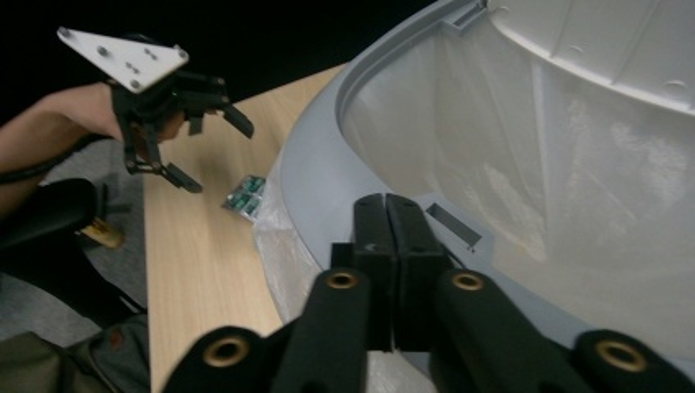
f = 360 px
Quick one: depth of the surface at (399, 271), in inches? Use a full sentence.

From the look of it, the surface at (399, 271) is 3.0 inches from the camera.

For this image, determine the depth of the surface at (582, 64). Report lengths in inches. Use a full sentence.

The estimated depth of the surface at (582, 64) from the camera is 7.5 inches.

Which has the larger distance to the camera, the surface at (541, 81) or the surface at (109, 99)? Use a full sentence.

Between the surface at (109, 99) and the surface at (541, 81), the one that lies farther from the camera is the surface at (109, 99).

